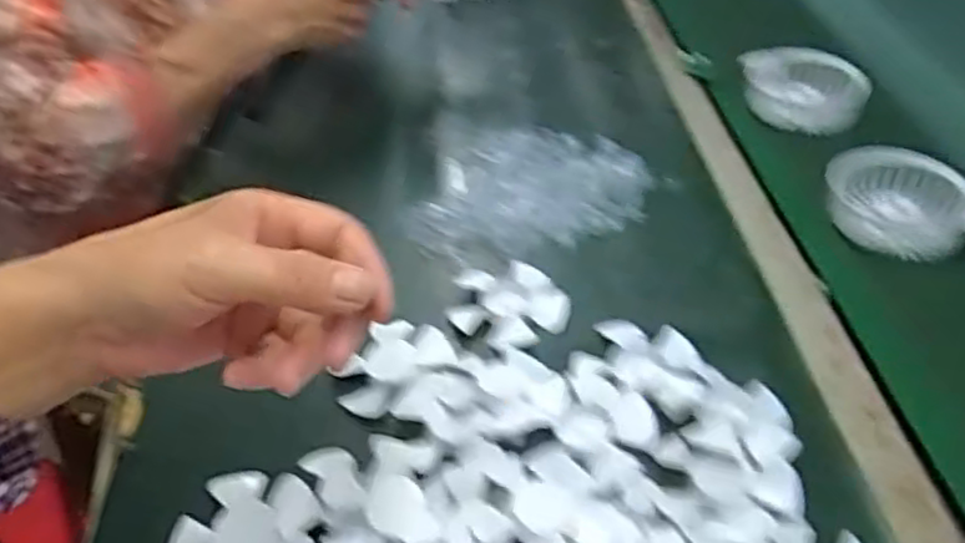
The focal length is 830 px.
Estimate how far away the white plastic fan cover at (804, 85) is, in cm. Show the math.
Edges: (737, 61), (872, 86)
Real span ≈ 11.6 cm
Span in pixels = √((872 - 737)² + (86 - 61)²) = 137 px
Distance = focal length · real span / span in pixels = 830 · 11.6 / 137 = 70.3 cm
